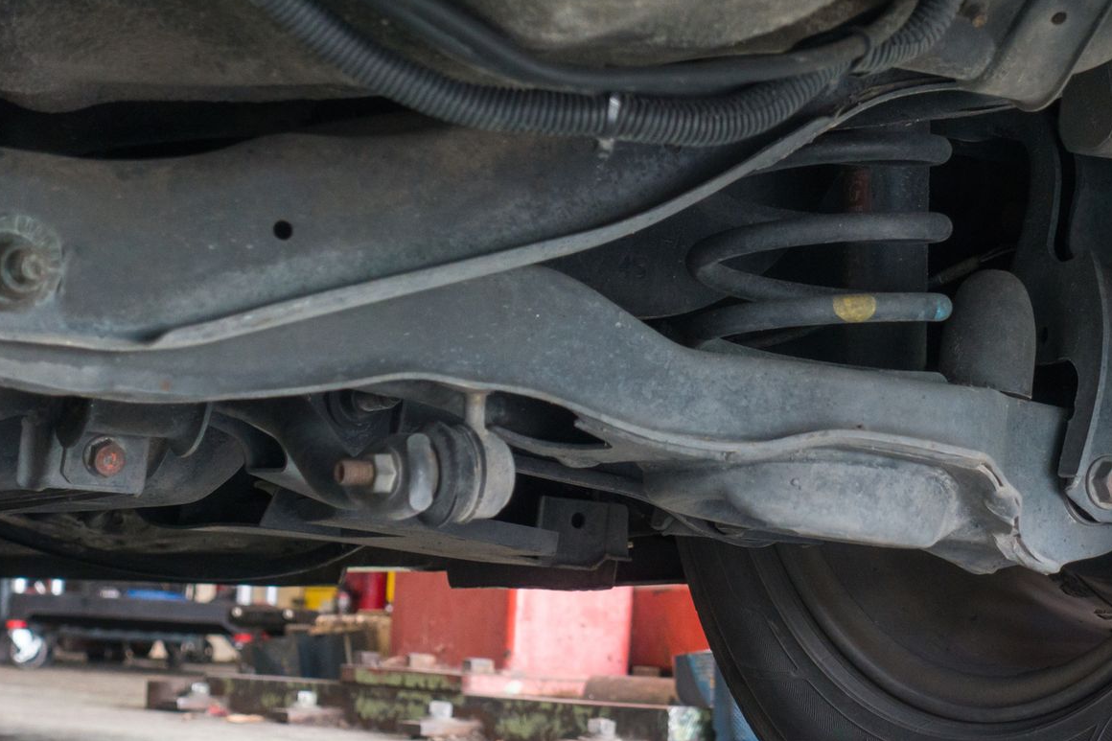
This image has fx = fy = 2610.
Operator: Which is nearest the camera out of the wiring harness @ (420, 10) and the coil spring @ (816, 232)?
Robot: wiring harness
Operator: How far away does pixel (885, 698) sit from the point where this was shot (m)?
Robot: 1.70
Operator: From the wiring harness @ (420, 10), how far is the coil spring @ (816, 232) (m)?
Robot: 0.41
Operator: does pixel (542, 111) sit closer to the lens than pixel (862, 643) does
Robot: yes
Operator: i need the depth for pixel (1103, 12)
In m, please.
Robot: 1.31
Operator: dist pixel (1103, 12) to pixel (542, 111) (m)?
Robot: 0.31
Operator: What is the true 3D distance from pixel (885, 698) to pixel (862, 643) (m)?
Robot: 0.05
